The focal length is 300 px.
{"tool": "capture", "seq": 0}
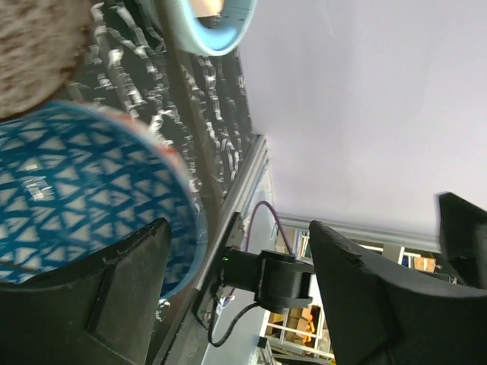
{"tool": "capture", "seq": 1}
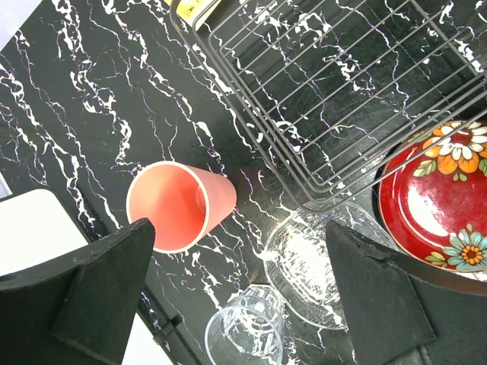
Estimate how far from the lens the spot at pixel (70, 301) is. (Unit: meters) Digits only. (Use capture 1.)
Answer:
0.076
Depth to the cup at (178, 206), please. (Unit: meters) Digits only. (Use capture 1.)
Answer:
0.368
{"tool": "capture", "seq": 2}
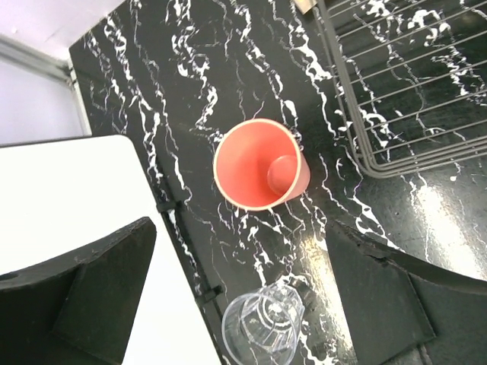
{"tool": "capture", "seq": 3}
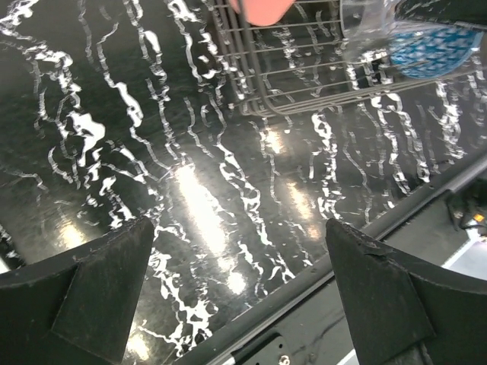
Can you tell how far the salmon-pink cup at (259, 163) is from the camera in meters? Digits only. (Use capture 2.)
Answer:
0.383
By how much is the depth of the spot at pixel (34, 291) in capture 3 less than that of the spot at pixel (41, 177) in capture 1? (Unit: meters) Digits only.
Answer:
0.420
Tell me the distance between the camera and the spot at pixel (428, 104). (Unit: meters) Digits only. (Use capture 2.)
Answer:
0.341
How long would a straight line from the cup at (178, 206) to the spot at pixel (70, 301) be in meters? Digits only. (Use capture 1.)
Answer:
0.294
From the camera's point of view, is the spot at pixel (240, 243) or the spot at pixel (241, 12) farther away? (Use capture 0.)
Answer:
spot at pixel (240, 243)
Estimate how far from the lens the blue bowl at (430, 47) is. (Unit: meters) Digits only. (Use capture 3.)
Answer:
0.474
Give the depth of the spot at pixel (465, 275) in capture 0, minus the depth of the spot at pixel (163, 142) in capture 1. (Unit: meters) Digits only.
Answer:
-0.145
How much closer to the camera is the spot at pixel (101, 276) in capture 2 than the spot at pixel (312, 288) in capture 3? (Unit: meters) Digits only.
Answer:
0.352
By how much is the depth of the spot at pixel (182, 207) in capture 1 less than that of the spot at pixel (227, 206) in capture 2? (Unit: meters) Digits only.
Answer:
0.056
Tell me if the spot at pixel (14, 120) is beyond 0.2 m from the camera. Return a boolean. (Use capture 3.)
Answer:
True
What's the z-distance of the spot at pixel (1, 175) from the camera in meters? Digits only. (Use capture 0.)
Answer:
0.168
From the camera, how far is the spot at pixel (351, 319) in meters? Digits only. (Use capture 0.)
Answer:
0.093
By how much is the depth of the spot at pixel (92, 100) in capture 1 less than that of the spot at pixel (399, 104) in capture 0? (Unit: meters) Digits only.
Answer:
0.090
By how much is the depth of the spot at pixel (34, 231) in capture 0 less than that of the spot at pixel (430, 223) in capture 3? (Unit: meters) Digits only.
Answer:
0.369
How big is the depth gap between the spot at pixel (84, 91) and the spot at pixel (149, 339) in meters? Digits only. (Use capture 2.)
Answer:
0.196
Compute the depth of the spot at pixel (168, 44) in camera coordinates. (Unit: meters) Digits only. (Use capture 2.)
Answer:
0.491
